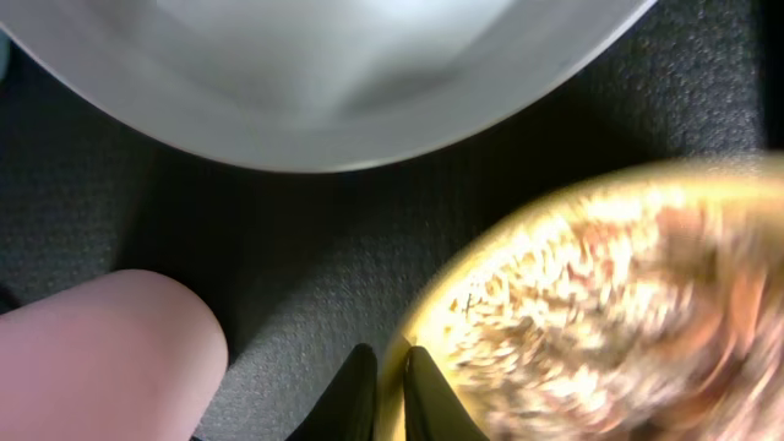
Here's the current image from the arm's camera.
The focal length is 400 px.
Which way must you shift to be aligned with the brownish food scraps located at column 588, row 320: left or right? Right.
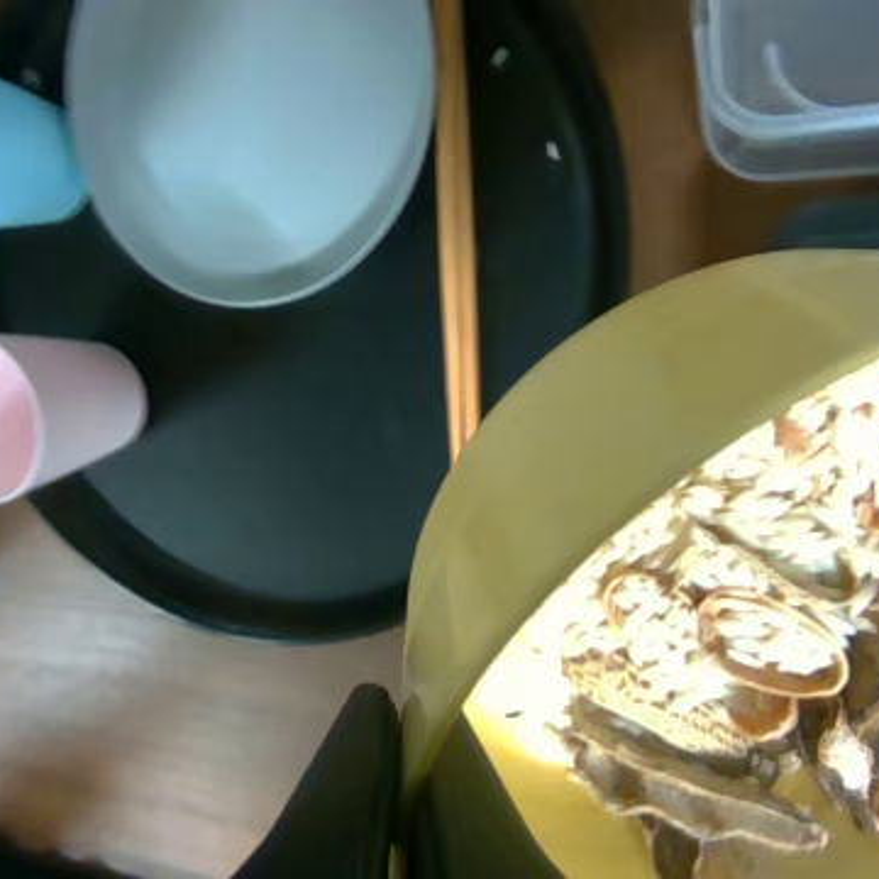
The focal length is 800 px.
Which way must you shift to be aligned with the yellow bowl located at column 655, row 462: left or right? Right.
